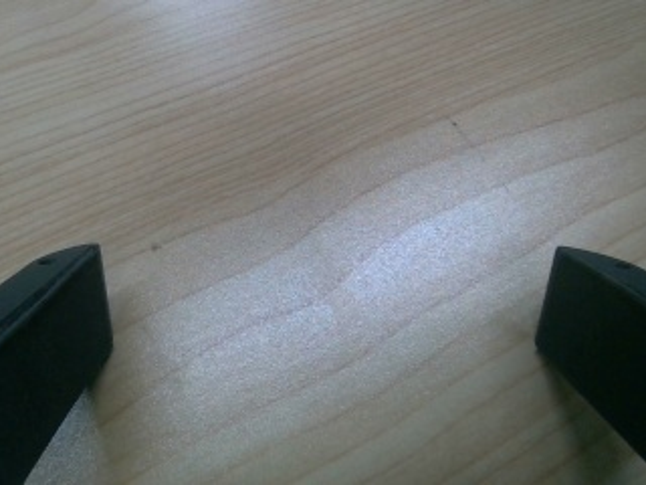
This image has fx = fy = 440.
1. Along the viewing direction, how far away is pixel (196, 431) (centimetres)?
about 9 centimetres
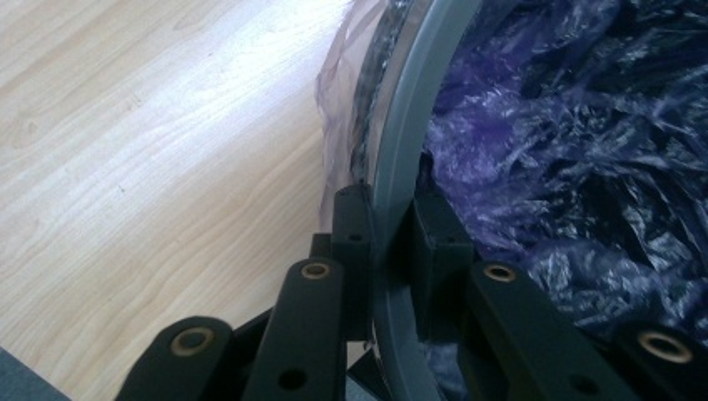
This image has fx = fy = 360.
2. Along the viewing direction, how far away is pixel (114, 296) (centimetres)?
about 36 centimetres
